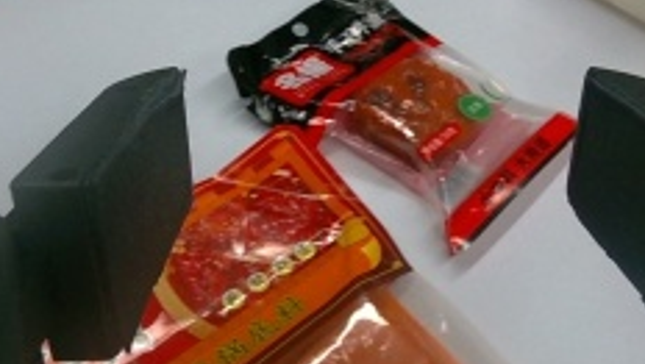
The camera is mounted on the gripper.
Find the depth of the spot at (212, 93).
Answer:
I'd estimate 31.5 cm.
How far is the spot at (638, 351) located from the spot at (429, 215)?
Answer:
Straight line: 9.8 cm.
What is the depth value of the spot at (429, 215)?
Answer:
About 27.2 cm.
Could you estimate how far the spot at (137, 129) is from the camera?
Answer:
I'd estimate 8.6 cm.
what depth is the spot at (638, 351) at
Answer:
Roughly 23.7 cm from the viewpoint.
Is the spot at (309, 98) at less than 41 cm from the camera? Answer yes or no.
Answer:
Yes.
